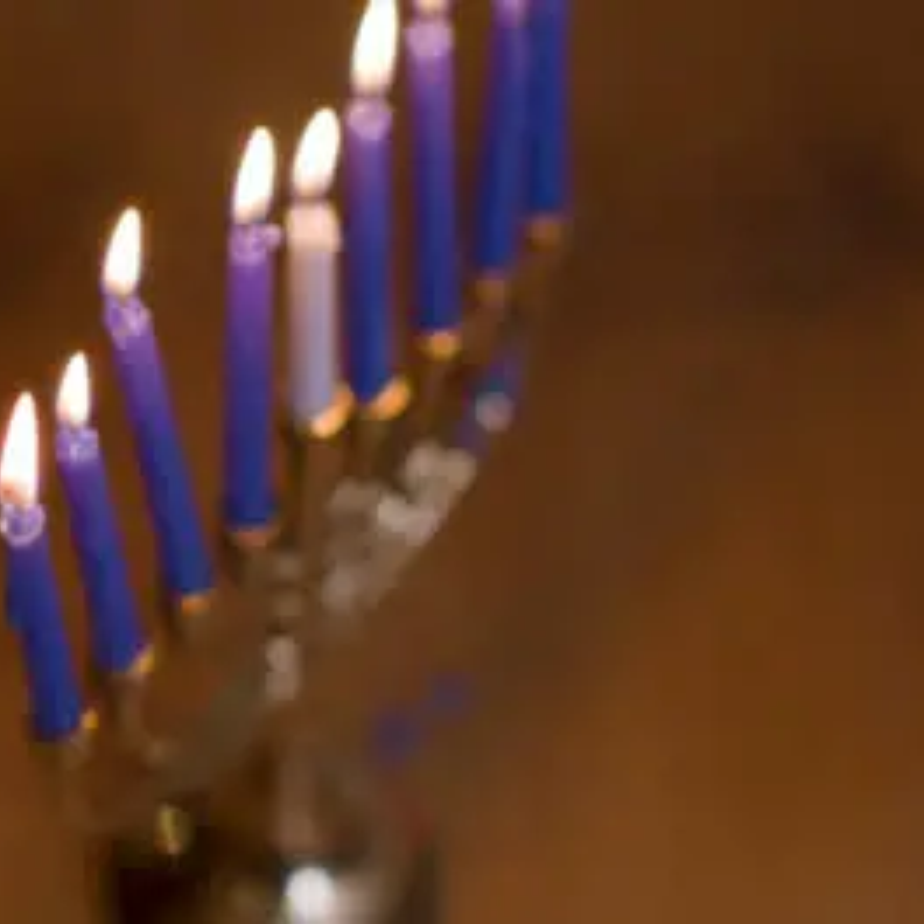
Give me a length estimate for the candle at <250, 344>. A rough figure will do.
3in
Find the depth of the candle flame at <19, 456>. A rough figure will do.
25in
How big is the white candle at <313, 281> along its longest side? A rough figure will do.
2in
